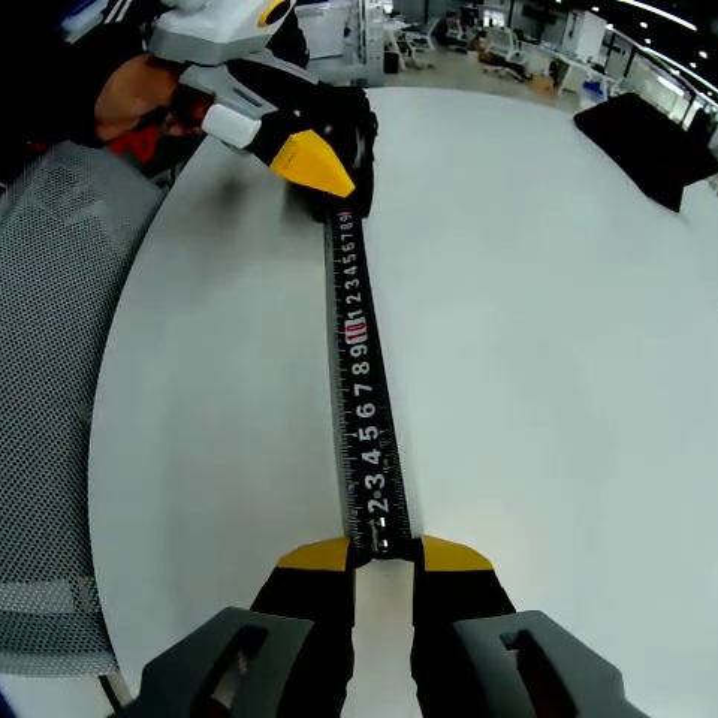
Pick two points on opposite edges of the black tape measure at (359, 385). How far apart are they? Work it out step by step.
True size ≈ 2.3 cm
Edges: (334, 389), (385, 381)
Apparent size = sqrt((385 - 334)^2 + (389 - 381)^2) = 52 px
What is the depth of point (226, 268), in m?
0.19
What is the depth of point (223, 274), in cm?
18.8
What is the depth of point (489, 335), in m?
0.17
